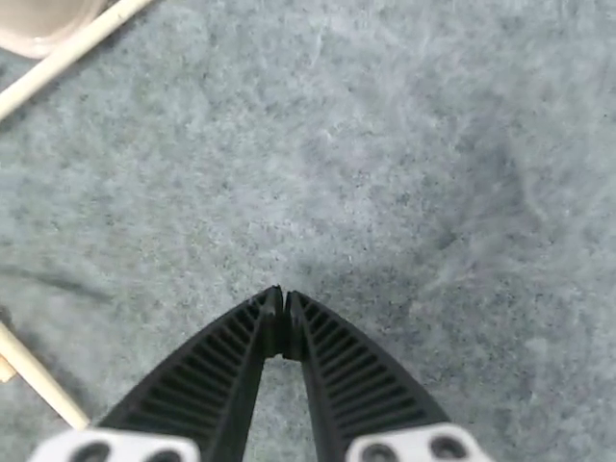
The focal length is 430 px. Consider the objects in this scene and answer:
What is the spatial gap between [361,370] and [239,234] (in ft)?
0.234

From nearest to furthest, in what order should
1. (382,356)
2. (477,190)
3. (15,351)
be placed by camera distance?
(382,356) → (15,351) → (477,190)

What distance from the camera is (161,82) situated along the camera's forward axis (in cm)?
15.6

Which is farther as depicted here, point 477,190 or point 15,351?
point 477,190

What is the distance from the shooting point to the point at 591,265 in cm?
15.7

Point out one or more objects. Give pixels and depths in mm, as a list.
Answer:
- chopstick (68,49): 150 mm

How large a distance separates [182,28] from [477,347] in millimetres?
155

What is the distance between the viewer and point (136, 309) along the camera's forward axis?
0.464ft

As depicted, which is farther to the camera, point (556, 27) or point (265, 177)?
point (556, 27)

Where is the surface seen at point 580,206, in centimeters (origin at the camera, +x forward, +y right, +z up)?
(16.1, 9.7, 0.9)

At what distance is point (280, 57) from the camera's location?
0.162m

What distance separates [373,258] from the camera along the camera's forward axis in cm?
15.1

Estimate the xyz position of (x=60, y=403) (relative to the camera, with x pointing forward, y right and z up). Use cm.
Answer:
(13.1, -7.7, -5.2)

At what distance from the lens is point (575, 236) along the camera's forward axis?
0.521 feet

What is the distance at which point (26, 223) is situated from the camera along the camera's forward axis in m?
0.144

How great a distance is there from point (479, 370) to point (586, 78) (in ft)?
0.400

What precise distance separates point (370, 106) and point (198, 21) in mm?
71

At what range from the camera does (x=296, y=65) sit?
0.162m
